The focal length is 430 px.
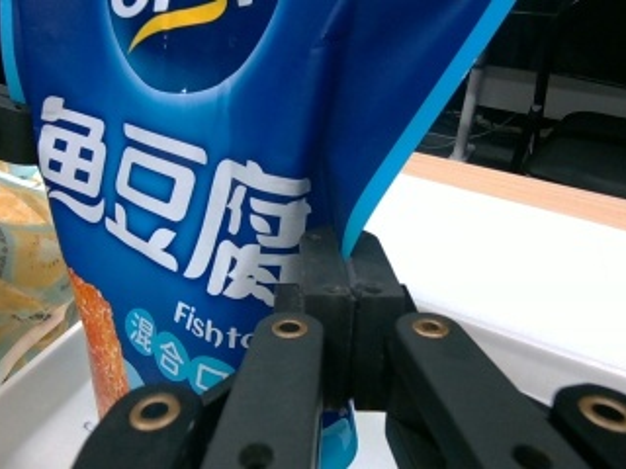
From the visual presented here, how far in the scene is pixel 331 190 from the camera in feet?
0.33

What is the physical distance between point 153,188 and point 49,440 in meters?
0.17

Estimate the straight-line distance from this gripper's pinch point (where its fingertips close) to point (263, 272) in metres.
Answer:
0.02

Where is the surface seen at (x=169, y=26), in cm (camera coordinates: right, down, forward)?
(-4.2, -6.0, 12.1)

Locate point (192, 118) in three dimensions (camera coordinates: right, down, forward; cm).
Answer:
(-3.3, -3.2, 11.6)

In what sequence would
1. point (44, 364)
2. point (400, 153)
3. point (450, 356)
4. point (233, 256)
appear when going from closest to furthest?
point (450, 356)
point (400, 153)
point (233, 256)
point (44, 364)

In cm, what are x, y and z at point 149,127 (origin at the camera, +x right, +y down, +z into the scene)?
(-4.5, -3.0, 11.6)

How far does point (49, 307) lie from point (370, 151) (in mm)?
236

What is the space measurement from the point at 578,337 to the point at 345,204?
0.25 m

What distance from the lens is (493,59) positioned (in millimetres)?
1568

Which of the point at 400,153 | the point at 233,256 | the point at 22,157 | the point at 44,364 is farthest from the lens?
the point at 44,364

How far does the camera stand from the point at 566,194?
0.44 metres

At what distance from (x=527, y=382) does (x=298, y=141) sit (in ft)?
0.68

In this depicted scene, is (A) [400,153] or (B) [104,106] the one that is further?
(B) [104,106]

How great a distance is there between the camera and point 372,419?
0.754ft

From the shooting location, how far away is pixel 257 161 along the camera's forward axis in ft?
0.36

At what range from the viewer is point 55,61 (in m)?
0.14

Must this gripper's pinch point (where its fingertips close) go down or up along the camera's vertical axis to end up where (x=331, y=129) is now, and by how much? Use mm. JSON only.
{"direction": "up", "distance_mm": 30}

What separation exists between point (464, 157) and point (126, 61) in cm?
174.5

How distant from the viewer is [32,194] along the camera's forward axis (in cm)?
26.1

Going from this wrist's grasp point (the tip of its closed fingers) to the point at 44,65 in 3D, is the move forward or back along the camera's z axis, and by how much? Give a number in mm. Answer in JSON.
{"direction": "forward", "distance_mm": 27}

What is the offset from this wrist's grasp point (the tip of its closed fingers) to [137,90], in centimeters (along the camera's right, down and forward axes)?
(-5.2, -4.5, 0.1)

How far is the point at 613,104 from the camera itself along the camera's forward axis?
1.38 metres

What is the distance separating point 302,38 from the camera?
87 mm

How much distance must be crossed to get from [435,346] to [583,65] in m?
0.91

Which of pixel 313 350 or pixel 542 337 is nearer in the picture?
pixel 313 350
